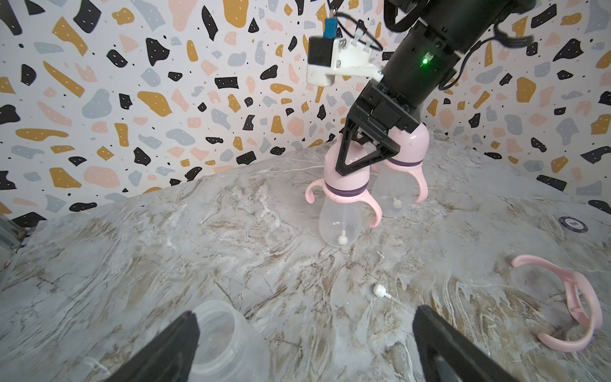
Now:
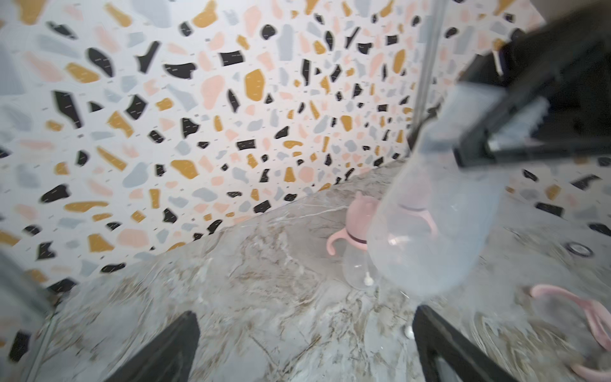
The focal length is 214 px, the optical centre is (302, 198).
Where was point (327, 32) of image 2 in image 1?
out of view
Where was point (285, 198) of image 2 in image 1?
[272, 151]
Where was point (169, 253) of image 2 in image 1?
[142, 196]
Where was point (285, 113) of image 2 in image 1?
[274, 48]
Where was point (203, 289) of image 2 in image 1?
[173, 234]
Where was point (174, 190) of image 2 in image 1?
[144, 128]
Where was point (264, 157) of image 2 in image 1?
[249, 100]
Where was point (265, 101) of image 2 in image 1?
[249, 29]
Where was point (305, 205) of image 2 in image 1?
[292, 160]
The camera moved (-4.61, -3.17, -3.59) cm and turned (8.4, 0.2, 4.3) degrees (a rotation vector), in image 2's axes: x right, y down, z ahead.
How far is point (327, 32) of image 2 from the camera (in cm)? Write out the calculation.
In image 1: out of view, so can't triangulate
Depth by eye ≈ 55.1 cm
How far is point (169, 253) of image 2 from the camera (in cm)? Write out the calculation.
In image 1: (142, 196)
Lens distortion: small
Without the rotation = (142, 196) rotated by (-8.4, -0.2, -4.3) degrees = (140, 240)
Parallax in x = 140 − 169 = -29 px
Pixels from centre = 140 − 302 = -162 px
Depth = (focal length × move right − pixels from centre × move ahead) ÷ parallax = (214 × (-4.61) − (-162) × (-3.59)) ÷ (-29) = (-986.54 − 581.58) ÷ (-29) = -1568.12 ÷ (-29) = 54.1 cm
